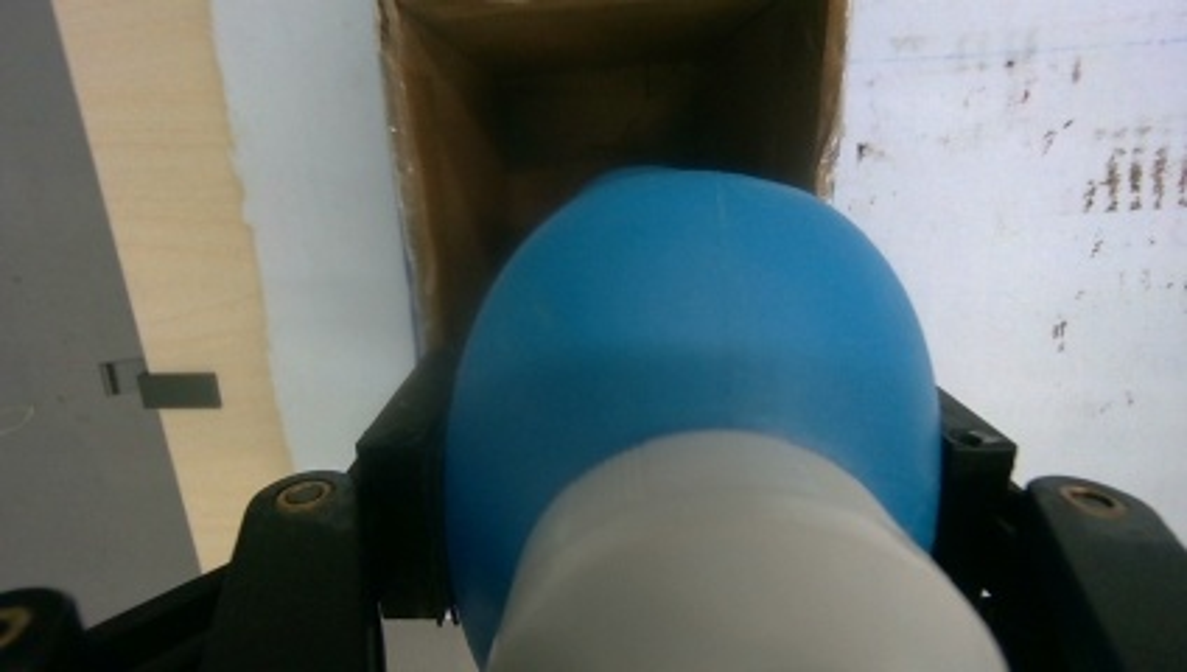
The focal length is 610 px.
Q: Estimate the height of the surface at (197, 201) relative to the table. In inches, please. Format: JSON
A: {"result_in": 0.0}
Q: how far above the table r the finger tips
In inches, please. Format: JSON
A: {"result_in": 8.2}
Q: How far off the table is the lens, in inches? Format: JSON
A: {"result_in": 12.4}
